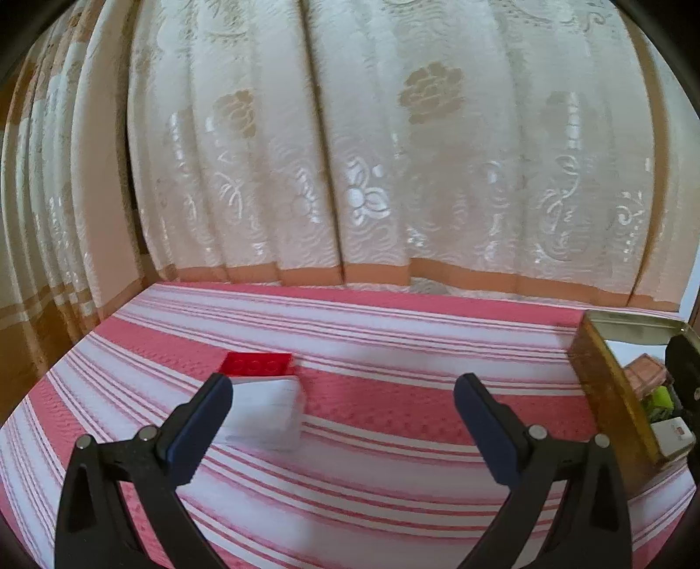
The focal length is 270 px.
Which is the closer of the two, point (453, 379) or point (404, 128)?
point (453, 379)

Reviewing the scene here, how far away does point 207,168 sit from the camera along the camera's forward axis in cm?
31.7

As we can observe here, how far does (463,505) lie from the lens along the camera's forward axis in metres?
0.117

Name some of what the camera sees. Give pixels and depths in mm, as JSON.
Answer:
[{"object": "cream patterned curtain", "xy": [372, 153], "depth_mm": 264}, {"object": "red brick", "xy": [256, 364], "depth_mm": 217}, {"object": "white box", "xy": [267, 416], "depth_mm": 165}]

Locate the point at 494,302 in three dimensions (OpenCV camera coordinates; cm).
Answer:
(20.8, 0.3, 32.5)

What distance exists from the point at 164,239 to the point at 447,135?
480mm

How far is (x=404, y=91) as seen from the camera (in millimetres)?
259

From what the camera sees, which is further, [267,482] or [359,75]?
[359,75]

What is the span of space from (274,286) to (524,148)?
40.8 cm

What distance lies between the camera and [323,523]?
0.117 metres

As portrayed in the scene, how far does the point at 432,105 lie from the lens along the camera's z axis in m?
0.245

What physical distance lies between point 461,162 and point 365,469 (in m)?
0.321

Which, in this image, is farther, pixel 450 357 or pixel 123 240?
pixel 123 240

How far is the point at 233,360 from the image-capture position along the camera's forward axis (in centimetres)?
22.2

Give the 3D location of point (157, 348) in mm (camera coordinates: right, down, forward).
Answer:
(-227, 60, 268)

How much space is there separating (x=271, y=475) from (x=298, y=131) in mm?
335

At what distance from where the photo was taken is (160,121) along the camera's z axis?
0.276 m

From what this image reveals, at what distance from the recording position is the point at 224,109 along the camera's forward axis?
0.277m
